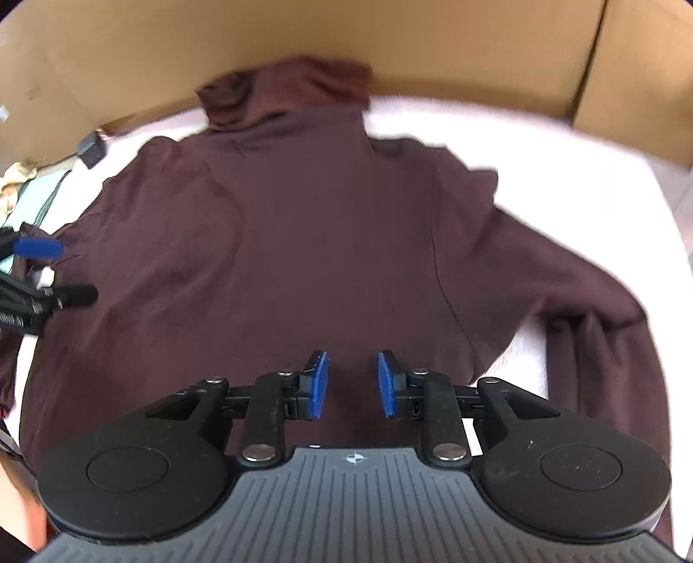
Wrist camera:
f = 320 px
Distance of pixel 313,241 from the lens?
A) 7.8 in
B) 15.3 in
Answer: A) 7.8 in
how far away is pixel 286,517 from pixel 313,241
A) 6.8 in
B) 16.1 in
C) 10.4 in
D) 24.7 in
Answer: A) 6.8 in
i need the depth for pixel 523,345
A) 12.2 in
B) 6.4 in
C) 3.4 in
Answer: B) 6.4 in
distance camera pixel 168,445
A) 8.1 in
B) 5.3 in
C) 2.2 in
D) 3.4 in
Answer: C) 2.2 in
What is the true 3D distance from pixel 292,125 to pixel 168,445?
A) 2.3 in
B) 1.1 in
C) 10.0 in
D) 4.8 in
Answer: C) 10.0 in
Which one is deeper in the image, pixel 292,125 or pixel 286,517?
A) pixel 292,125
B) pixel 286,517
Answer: A) pixel 292,125
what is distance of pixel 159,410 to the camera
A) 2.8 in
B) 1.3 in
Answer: A) 2.8 in
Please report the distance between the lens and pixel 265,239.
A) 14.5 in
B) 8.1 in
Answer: B) 8.1 in
